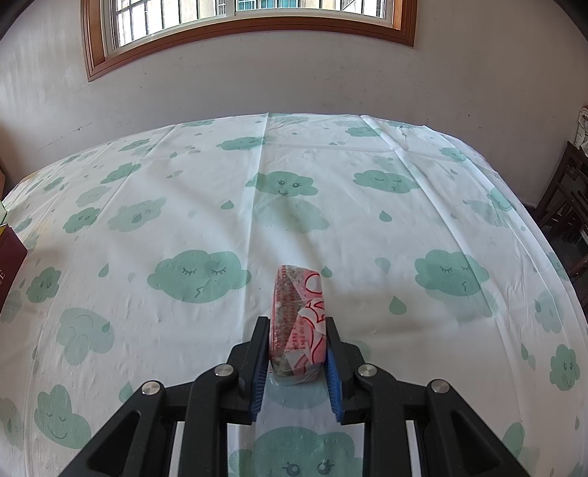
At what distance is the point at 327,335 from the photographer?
0.10 m

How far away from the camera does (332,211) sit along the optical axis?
0.650ft

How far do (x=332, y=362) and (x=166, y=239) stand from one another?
157 millimetres

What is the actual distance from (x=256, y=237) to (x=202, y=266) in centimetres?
4.4

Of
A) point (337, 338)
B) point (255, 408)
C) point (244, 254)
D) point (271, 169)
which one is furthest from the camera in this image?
point (271, 169)

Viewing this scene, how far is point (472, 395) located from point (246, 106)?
112.9 centimetres

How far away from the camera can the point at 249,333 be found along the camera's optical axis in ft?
0.41

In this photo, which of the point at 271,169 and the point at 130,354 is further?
the point at 271,169

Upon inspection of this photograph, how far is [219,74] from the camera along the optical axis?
833mm

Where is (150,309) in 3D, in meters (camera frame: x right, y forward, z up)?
(-0.092, 0.131, -0.043)

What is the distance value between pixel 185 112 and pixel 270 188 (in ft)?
3.33

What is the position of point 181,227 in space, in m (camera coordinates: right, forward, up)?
(-0.092, 0.185, 0.010)

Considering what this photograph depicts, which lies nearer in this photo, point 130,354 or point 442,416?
point 442,416

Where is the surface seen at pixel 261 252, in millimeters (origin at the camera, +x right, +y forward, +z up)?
(-22, 165, -10)

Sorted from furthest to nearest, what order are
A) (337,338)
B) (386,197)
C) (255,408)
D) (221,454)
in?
(386,197), (337,338), (255,408), (221,454)

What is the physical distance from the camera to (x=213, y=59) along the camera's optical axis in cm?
78.1

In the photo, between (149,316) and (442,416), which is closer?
(442,416)

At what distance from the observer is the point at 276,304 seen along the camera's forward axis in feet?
0.34

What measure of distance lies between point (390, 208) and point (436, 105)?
3.596 feet

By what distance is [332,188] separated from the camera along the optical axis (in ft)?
0.73

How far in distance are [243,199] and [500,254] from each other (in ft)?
0.81

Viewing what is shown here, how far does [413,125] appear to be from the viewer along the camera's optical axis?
1.336ft

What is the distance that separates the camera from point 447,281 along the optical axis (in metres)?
0.15
